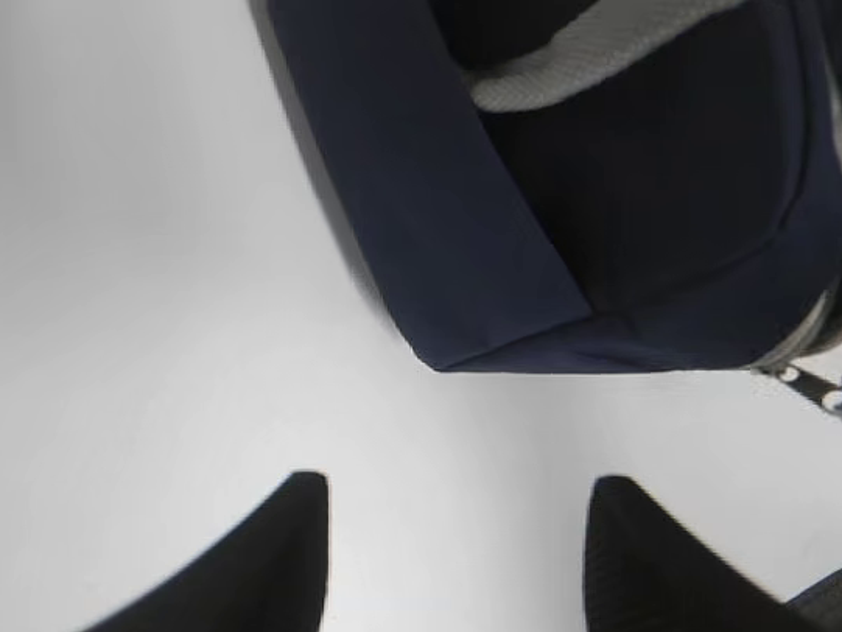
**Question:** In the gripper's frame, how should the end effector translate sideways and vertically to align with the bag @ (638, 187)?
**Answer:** Move the gripper 4.4 cm right and 4.2 cm up.

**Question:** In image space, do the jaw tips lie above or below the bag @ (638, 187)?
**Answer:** The jaw tips appear below the bag @ (638, 187) in the photo.

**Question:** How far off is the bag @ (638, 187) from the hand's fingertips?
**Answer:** I'd put it at 11.0 cm.

